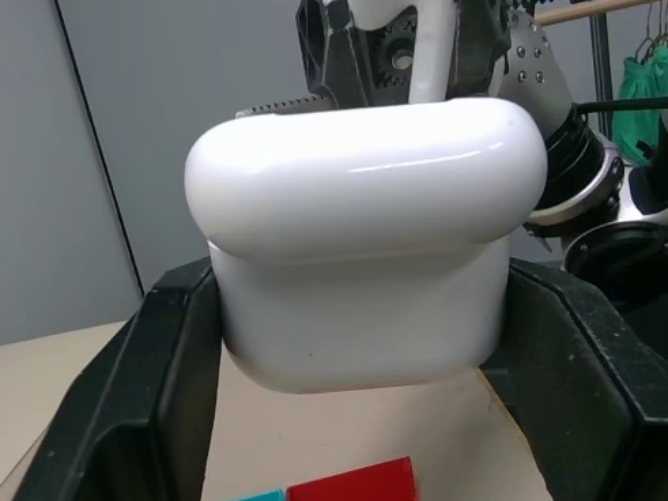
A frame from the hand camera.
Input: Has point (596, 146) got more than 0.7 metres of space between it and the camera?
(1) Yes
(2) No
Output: 2
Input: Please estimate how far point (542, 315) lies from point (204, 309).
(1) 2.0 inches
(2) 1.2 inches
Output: 1
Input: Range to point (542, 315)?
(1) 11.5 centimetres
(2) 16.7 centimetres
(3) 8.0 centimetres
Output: 3
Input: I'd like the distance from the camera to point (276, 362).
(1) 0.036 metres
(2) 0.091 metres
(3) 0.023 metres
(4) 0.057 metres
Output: 2
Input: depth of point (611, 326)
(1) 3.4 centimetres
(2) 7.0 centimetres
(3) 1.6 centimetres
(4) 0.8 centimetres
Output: 2
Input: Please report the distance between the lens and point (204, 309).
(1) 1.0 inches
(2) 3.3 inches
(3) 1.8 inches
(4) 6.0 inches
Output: 2
